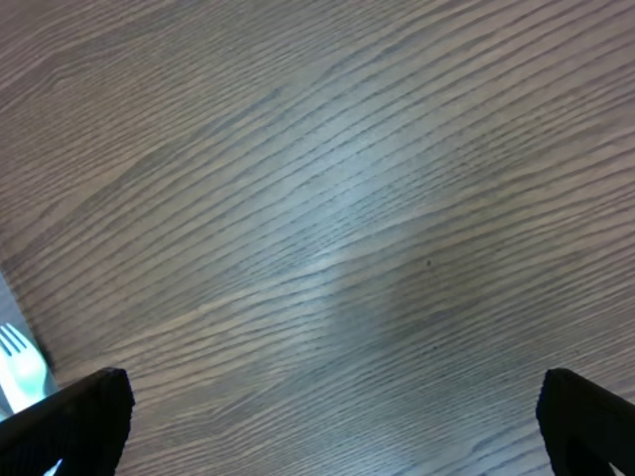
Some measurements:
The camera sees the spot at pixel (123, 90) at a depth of 32.3 centimeters.
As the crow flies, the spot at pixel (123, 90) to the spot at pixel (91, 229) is 10.8 centimeters.
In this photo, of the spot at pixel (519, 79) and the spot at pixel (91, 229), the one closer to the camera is the spot at pixel (519, 79).
